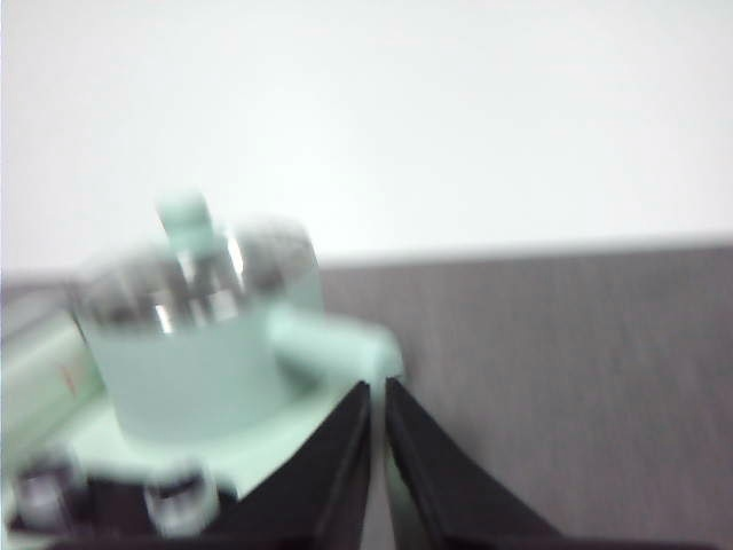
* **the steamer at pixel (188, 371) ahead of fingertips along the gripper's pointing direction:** 6.1 in
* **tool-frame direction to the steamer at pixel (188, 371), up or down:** Down
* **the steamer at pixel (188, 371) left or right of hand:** Left
